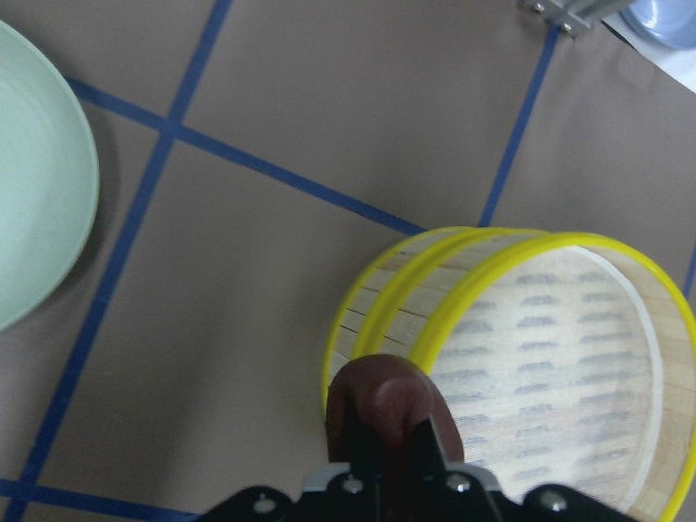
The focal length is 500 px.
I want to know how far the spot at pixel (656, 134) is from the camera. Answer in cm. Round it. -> Approximately 47 centimetres.
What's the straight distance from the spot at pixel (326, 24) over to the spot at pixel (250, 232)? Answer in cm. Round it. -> Approximately 16 centimetres.
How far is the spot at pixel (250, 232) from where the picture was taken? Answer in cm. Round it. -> Approximately 35 centimetres.
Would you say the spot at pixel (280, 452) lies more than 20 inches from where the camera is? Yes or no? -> No.
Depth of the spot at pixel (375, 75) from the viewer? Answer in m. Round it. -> Approximately 0.37 metres.
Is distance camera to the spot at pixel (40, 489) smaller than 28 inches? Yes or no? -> Yes.
